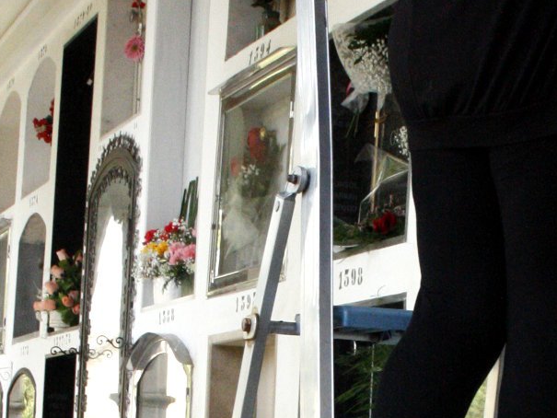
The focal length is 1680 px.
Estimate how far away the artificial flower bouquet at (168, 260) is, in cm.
482.8
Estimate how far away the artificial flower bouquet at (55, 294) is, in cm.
605.5
